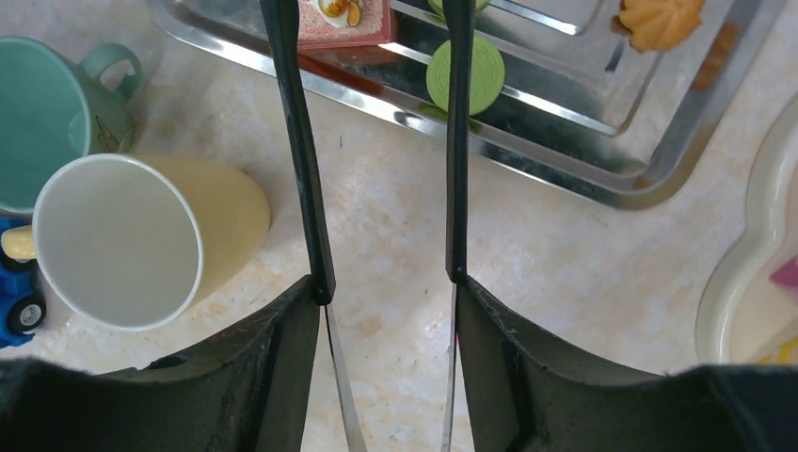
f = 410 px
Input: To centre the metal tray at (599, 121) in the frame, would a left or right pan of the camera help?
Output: right
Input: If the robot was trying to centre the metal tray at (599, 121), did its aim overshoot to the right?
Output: no
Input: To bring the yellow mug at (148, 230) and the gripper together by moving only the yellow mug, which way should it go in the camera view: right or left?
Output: right
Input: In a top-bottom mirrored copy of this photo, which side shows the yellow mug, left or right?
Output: left
